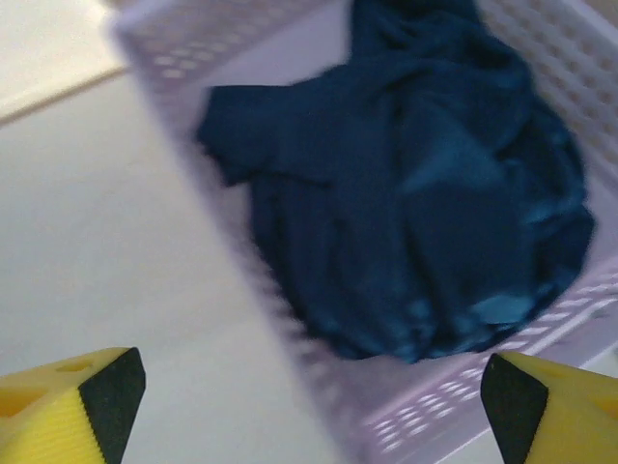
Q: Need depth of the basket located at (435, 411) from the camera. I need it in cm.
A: Around 20.3 cm
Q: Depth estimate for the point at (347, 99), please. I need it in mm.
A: Around 251 mm
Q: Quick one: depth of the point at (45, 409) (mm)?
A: Around 63 mm
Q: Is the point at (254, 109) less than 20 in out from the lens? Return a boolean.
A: True
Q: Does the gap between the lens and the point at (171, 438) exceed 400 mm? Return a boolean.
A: False
